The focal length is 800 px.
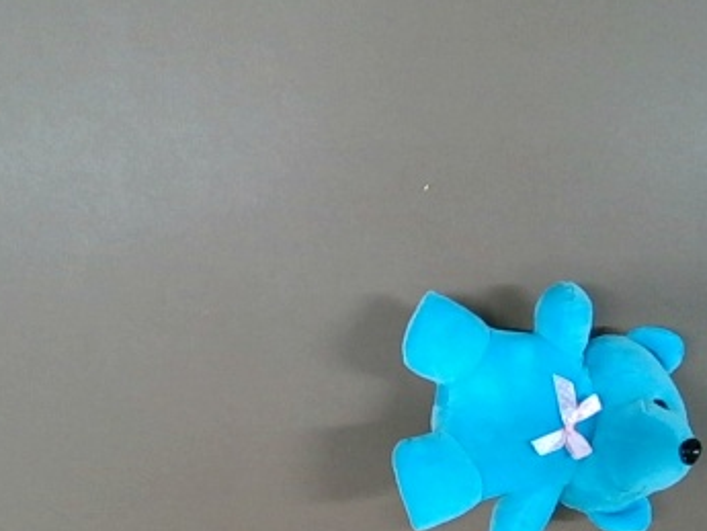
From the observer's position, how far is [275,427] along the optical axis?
548 mm

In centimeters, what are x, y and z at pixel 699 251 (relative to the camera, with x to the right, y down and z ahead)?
(22.8, -0.8, 53.6)

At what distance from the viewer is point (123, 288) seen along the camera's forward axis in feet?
1.777

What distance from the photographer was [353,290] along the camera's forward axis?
0.539 metres

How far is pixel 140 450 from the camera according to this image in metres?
0.550

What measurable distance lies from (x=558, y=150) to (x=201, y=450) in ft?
1.036

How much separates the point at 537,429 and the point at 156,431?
0.261m

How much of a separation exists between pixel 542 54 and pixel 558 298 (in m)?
0.156

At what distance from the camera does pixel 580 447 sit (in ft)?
1.665

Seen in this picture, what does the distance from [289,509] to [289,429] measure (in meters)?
0.059

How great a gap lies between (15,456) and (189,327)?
0.159 metres

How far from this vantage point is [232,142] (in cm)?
53.4

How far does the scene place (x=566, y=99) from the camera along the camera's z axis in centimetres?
53.1

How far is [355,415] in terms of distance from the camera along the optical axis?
21.52 inches

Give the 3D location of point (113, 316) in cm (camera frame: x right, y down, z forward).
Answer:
(-16.6, 3.6, 54.3)

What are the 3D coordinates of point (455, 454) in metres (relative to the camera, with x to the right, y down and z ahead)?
(0.066, 0.121, 0.504)

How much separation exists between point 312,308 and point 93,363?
6.25 inches

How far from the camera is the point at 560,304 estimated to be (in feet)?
1.708
